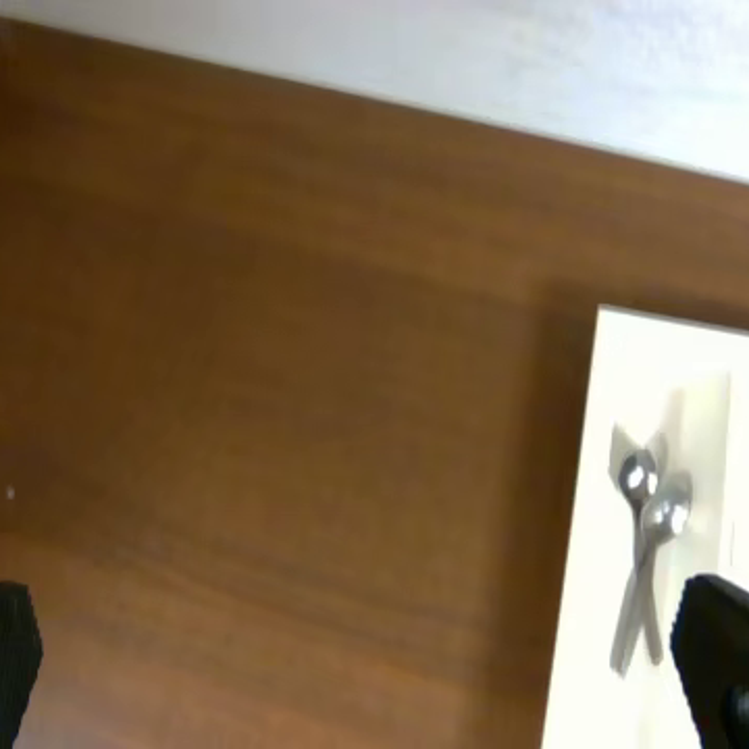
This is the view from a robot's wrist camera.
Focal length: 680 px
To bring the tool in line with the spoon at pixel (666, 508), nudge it right.
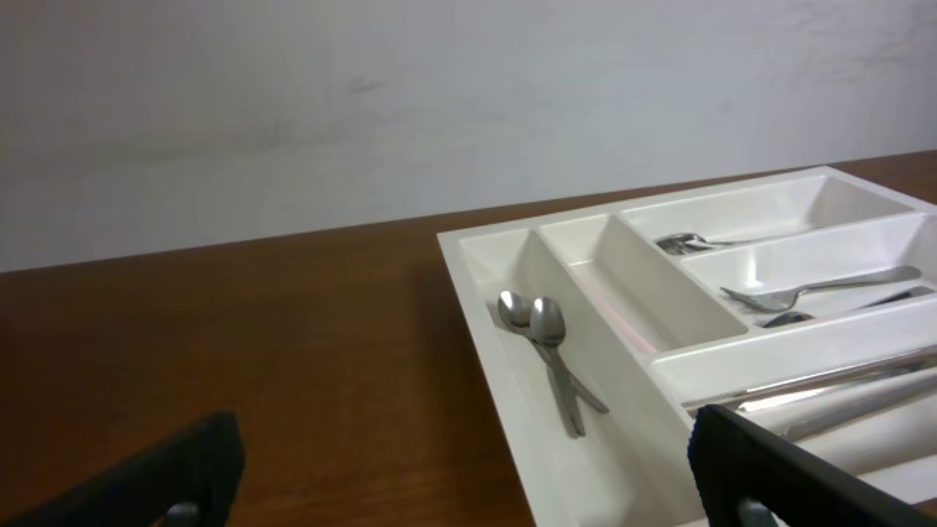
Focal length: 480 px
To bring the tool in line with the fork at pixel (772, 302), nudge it right.
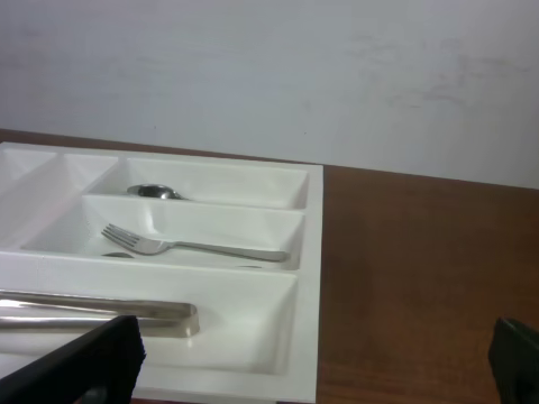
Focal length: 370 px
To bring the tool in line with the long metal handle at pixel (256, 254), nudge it left.
